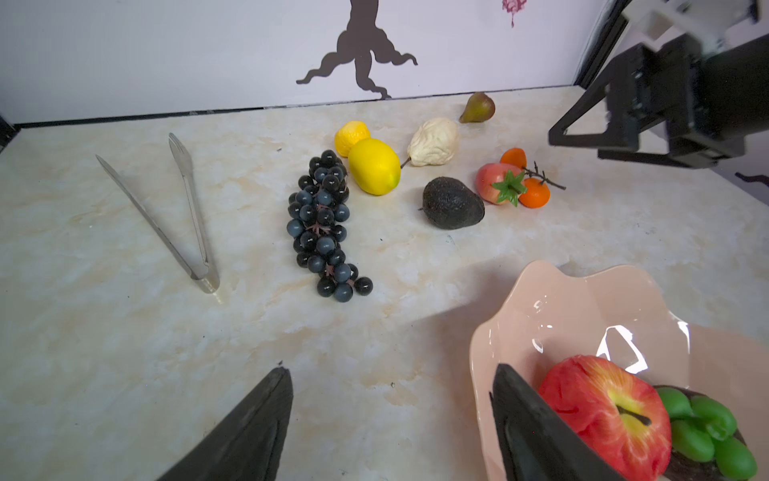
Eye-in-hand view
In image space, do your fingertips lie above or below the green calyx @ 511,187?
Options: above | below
below
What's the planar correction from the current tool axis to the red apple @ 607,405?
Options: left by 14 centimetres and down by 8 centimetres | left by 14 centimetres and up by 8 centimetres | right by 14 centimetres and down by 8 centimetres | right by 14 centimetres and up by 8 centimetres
right by 14 centimetres and down by 8 centimetres
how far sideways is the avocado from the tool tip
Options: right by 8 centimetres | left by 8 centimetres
right by 8 centimetres
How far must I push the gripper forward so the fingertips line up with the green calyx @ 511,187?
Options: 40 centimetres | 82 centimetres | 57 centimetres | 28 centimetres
28 centimetres
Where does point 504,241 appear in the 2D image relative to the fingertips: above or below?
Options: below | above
above
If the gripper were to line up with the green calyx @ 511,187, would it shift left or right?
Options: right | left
right
